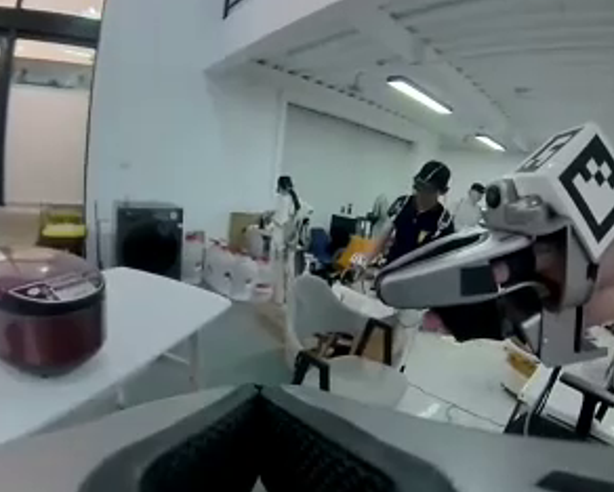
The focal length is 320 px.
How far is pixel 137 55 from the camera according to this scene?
262.8cm

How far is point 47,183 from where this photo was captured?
258.2 cm

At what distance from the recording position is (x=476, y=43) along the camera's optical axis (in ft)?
7.565

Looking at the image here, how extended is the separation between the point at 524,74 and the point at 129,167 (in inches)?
161.70

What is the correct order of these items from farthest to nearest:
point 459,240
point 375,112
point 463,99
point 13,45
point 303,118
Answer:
point 375,112 > point 303,118 > point 463,99 > point 13,45 > point 459,240

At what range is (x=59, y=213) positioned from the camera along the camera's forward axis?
273.1cm

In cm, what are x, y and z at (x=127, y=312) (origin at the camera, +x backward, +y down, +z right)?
(-89.7, 21.8, -56.3)

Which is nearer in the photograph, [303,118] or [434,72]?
[434,72]

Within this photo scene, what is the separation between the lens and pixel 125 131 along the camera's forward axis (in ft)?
9.086

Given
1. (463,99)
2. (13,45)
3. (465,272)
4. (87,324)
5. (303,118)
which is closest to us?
(465,272)

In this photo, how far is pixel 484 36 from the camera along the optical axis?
85.26 inches

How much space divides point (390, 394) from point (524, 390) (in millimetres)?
623

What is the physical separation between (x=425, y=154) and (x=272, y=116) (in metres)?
3.719

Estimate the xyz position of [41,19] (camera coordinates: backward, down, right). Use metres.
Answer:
(-2.045, -2.276, -2.579)

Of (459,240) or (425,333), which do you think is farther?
(425,333)

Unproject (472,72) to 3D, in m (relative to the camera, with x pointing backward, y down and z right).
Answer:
(-2.926, -1.767, 1.767)

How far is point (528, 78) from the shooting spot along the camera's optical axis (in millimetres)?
2715

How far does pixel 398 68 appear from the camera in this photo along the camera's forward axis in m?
3.140

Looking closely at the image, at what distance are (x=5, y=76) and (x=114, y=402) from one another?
321.2 cm

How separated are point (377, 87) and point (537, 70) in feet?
6.460

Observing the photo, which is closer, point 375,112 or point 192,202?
point 192,202

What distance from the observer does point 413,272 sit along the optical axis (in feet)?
0.718

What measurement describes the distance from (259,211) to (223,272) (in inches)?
45.95
